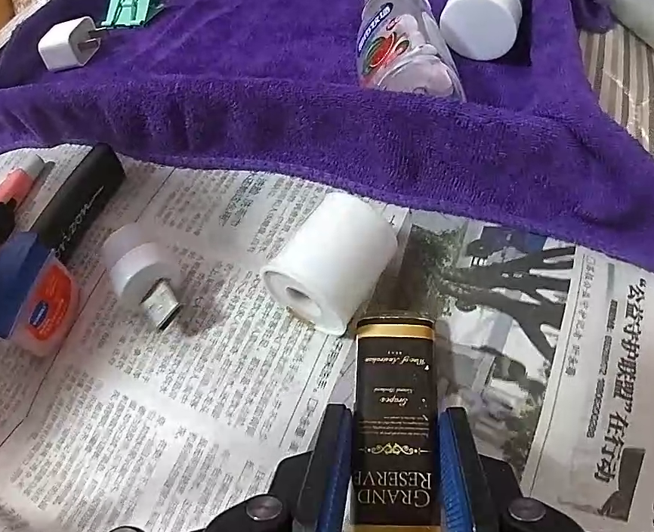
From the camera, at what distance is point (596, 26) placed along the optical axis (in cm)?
21.8

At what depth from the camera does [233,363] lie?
137 millimetres

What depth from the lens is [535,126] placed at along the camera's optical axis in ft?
0.409

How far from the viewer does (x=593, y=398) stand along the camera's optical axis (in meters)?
0.116

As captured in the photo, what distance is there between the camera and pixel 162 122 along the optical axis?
166 millimetres

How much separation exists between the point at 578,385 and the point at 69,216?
186 mm

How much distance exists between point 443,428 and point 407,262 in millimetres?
58

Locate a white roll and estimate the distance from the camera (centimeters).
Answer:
(329, 261), 12.0 centimeters

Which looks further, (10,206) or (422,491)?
(10,206)

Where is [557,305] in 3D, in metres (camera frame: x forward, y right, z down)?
(0.132, 0.072, 0.012)

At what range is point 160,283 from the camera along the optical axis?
138 mm

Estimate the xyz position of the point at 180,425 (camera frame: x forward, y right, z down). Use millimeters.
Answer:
(128, -45, 46)

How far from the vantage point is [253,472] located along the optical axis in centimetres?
11.9

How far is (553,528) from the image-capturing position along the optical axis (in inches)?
2.50

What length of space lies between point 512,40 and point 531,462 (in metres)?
0.172

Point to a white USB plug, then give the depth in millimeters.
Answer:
[142,272], 134 millimeters

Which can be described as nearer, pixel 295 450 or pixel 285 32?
pixel 295 450

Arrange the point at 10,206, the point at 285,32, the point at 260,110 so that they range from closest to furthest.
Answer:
the point at 260,110 → the point at 10,206 → the point at 285,32

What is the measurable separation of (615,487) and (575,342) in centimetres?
4.7
